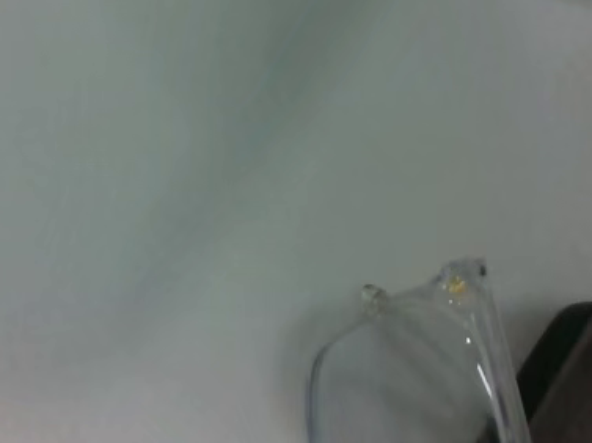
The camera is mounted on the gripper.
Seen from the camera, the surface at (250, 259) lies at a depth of 22.5 centimeters.
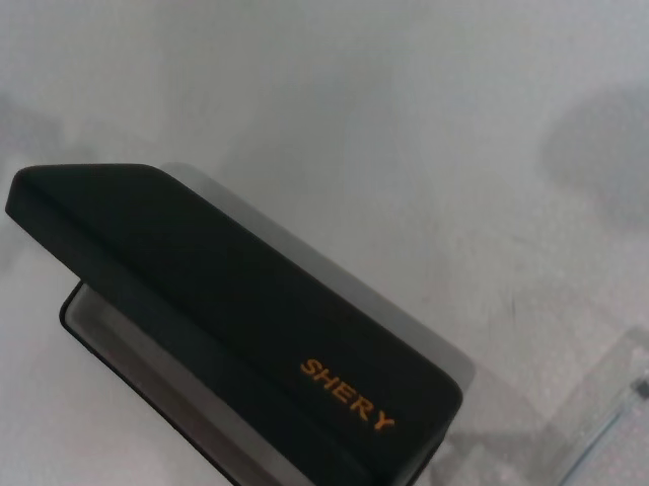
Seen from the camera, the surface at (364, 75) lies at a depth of 26.6 centimeters.
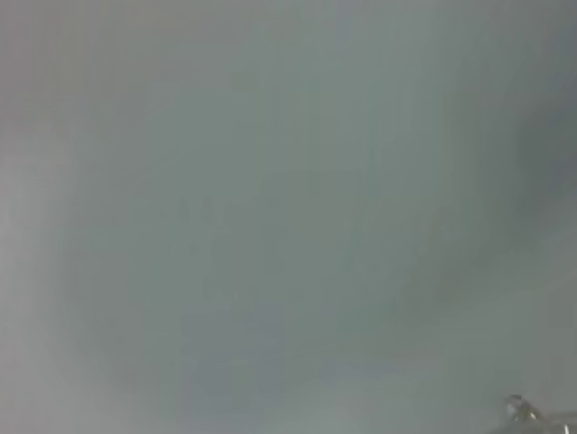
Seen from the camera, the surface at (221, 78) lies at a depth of 21.1 centimeters.
